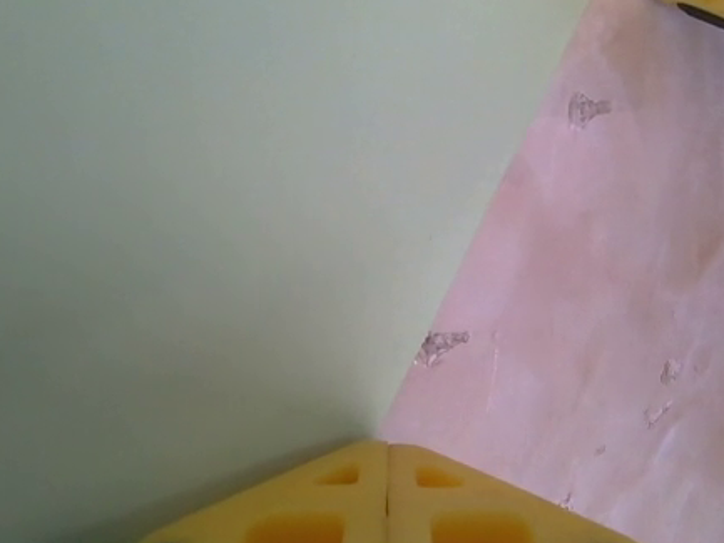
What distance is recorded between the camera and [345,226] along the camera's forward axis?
88mm

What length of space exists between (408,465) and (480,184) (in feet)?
0.146

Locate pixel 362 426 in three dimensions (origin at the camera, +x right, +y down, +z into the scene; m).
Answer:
(0.000, 0.022, 0.095)

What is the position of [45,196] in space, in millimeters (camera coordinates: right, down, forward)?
(-31, -7, 65)

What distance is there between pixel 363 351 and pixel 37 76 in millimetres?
53

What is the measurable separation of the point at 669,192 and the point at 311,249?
95mm

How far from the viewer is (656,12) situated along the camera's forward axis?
5.08 inches

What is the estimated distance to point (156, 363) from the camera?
0.075 metres

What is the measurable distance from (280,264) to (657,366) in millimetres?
106

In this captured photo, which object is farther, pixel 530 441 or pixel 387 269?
pixel 530 441

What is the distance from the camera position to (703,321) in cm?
16.2

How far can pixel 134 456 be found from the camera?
75 mm

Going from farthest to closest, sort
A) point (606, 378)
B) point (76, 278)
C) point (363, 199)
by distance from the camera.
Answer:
point (606, 378) > point (363, 199) > point (76, 278)

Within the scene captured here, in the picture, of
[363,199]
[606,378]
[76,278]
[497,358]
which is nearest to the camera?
[76,278]

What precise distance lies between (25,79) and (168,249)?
0.072 feet

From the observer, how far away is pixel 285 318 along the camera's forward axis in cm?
8.4

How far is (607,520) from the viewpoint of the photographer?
0.145 metres

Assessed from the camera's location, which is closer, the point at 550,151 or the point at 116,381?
the point at 116,381

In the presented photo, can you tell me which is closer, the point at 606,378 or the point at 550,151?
the point at 550,151

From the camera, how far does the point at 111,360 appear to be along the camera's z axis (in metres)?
0.071

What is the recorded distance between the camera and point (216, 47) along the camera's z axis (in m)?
0.073

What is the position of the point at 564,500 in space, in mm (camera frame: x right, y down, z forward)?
(41, 46, 133)
